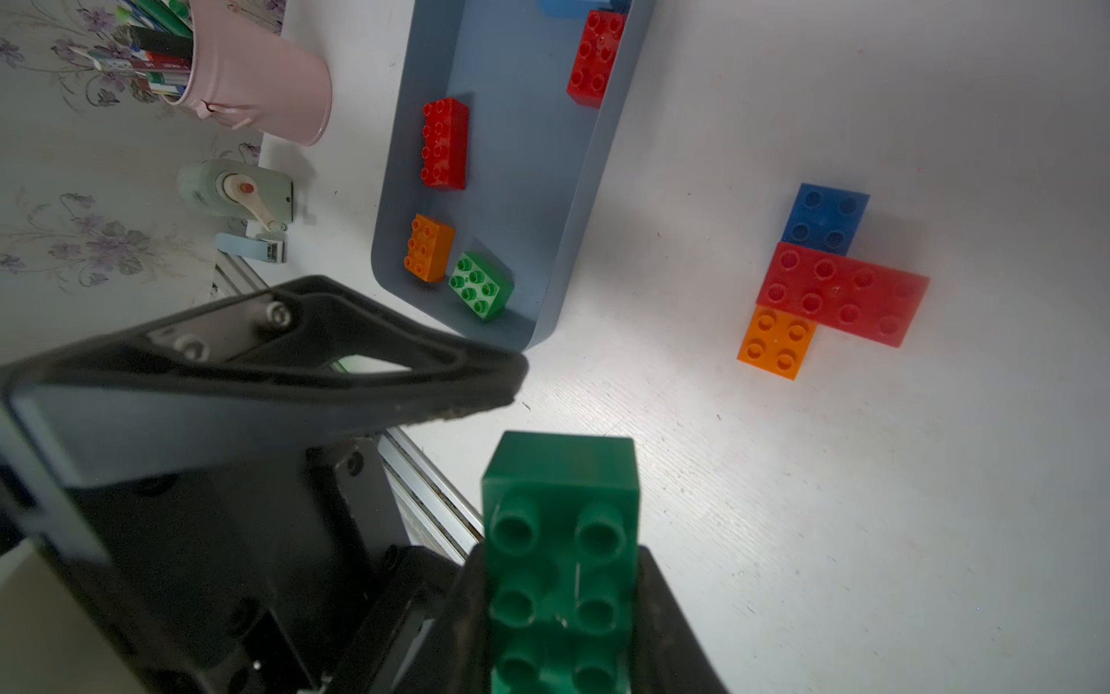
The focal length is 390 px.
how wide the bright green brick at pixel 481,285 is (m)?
0.036 m
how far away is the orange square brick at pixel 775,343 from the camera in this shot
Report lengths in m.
0.220 m
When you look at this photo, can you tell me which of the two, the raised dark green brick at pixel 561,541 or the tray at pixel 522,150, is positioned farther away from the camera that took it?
The tray
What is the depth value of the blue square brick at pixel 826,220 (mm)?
203 mm
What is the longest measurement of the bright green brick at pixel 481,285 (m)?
0.053 m
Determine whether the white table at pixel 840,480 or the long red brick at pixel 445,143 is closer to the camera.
The white table
